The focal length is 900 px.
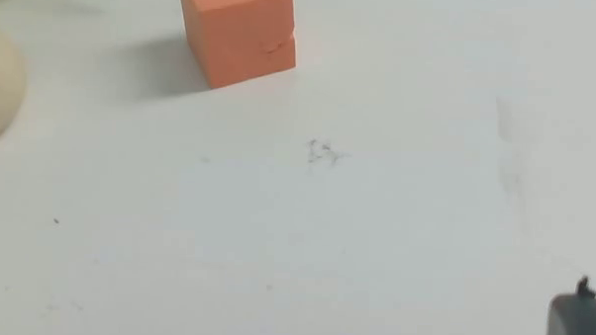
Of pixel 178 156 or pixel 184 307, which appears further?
pixel 178 156

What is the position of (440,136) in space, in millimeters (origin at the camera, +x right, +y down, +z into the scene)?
(49, -11, 310)

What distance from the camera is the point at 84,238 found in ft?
0.933

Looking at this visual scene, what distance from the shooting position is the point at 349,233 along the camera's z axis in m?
0.281

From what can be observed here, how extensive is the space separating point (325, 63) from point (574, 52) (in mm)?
96

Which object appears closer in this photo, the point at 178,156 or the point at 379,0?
the point at 178,156

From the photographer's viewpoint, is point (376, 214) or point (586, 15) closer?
point (376, 214)

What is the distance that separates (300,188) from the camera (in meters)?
0.296

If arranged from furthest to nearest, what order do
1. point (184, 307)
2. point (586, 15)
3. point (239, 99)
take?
point (586, 15)
point (239, 99)
point (184, 307)

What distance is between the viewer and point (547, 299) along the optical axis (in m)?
0.259

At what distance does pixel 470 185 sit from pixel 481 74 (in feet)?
0.193

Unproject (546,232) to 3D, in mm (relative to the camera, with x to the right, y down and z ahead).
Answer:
(77, 20, 277)

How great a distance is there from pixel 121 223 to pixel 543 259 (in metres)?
0.132

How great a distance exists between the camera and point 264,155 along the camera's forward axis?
308 mm

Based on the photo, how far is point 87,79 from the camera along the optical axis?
0.342 meters

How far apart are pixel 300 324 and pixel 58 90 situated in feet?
0.465

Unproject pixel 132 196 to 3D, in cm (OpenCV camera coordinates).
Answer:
(-5.4, 0.9, 29.7)

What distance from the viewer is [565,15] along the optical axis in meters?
0.360

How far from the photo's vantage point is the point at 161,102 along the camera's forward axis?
330 mm

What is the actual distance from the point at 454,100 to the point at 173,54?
11.1cm

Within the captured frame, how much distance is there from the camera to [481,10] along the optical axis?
1.196 feet

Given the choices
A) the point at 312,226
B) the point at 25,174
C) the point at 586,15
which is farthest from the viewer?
the point at 586,15

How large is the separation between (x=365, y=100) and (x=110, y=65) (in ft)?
0.329
